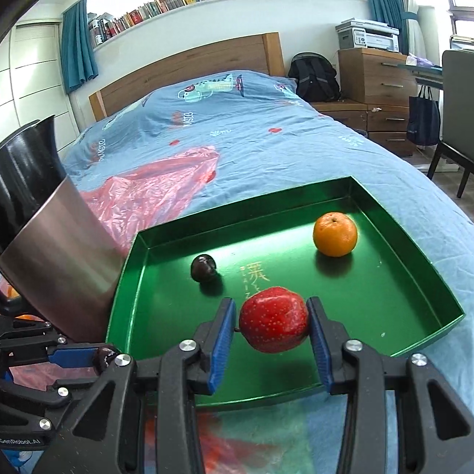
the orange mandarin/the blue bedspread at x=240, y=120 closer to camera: The orange mandarin
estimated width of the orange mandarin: 4.4 centimetres
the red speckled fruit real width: 3.3 centimetres
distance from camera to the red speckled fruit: 9.6 centimetres
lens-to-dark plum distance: 21.1 centimetres
